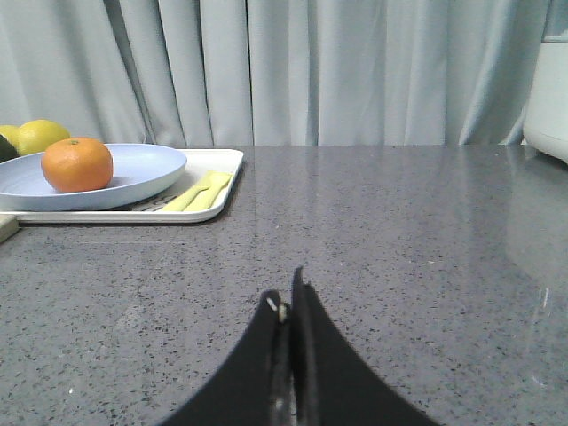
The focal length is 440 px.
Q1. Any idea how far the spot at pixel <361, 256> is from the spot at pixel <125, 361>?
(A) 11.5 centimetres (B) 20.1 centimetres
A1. (B) 20.1 centimetres

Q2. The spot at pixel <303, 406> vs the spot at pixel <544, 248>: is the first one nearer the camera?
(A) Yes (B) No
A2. (A) Yes

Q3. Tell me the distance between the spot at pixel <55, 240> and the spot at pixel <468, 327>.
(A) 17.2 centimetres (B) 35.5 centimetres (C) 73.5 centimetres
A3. (B) 35.5 centimetres

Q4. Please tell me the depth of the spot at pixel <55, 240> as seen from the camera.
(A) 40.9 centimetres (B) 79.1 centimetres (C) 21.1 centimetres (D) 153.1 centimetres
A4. (A) 40.9 centimetres

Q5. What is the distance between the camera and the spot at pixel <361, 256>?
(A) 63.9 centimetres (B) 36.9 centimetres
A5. (B) 36.9 centimetres

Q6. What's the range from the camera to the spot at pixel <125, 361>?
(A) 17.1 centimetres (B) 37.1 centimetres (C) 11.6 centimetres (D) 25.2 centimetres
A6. (D) 25.2 centimetres

